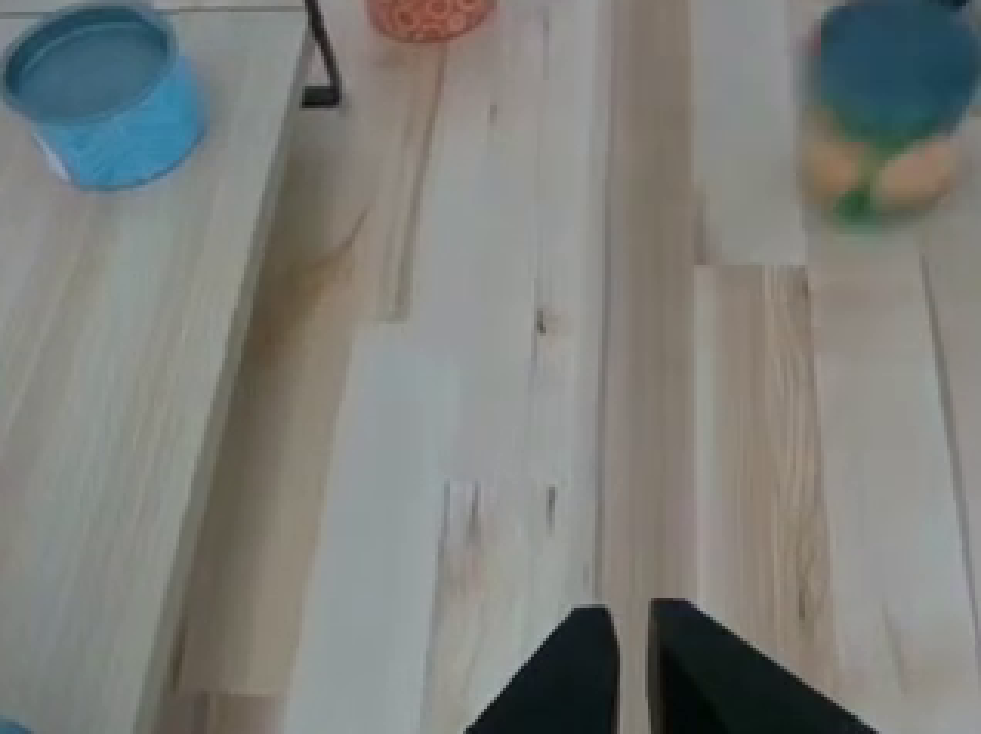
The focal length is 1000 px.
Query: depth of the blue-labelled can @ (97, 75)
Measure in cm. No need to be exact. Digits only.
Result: 36
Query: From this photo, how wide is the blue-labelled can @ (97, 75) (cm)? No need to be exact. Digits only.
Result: 6
